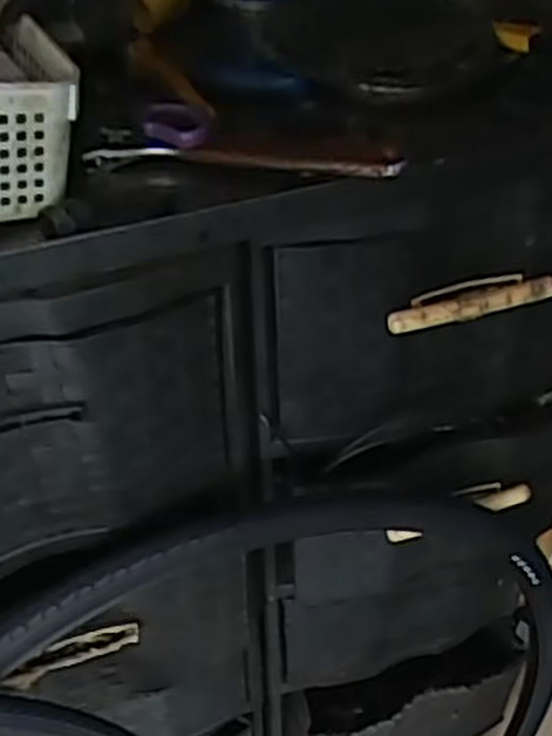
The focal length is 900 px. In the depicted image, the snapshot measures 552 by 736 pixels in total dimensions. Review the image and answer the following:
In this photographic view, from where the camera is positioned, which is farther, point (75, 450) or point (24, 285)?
point (75, 450)

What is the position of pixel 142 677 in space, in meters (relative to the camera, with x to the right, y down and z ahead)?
(-0.120, 0.279, 0.785)

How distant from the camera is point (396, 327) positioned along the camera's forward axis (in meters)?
0.666

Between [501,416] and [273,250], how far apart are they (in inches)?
11.81

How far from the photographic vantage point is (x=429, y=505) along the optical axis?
2.368ft

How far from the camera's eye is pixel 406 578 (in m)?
0.864

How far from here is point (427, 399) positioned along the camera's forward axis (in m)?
0.752

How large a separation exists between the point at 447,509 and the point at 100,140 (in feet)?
1.272

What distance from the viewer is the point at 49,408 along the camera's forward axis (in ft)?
1.988

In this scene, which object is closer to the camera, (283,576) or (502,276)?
(502,276)

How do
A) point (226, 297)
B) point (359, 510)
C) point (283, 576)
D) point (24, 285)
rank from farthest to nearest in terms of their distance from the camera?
point (283, 576) > point (359, 510) > point (226, 297) > point (24, 285)

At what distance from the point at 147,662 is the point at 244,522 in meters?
0.207

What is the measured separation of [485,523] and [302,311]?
28.2 cm

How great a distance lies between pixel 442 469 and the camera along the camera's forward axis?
2.518ft

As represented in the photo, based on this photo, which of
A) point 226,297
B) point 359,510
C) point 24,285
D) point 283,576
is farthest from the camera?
point 283,576

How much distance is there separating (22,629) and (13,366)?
191 millimetres

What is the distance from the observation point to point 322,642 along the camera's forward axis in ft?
3.168

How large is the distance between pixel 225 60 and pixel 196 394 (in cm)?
24.3

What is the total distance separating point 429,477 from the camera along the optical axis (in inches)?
29.78

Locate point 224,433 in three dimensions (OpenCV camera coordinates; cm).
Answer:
(-3.9, 5.3, 70.5)

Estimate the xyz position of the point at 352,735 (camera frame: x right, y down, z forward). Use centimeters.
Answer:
(8.6, 42.1, 97.6)

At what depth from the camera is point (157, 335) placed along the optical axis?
0.597 metres
